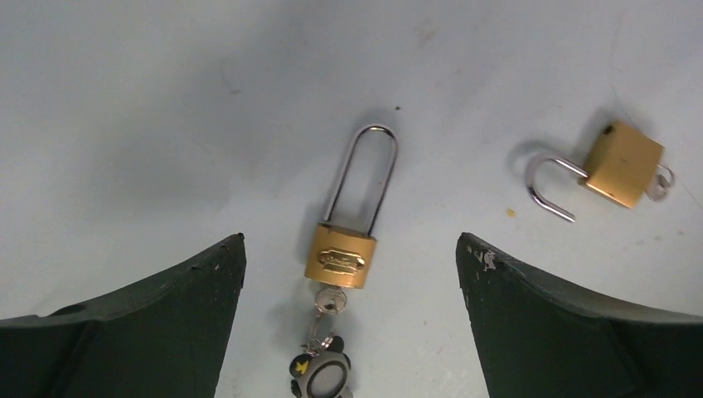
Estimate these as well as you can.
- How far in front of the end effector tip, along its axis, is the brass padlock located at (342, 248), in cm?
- 0.9 cm
